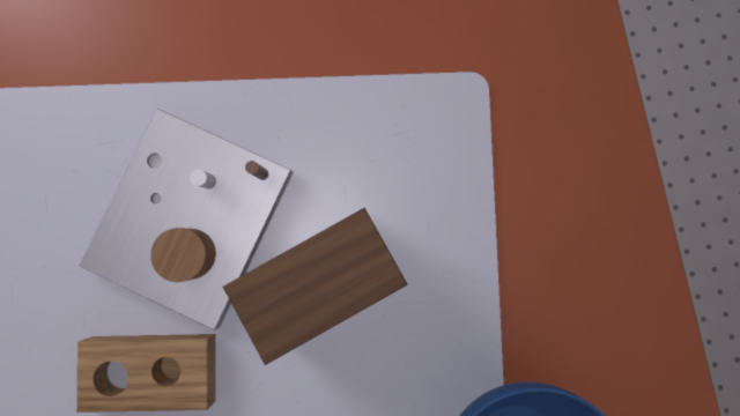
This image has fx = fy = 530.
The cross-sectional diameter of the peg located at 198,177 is 1.0 centimeters.
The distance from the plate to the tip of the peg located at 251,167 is 3.1 centimeters.
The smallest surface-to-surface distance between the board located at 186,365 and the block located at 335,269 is 3.6 centimeters.
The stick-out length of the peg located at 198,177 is 2.0 centimeters.
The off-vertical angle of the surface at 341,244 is 90 degrees.
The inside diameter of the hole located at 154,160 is 0.9 centimeters.
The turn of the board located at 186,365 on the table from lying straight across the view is 1 degree.
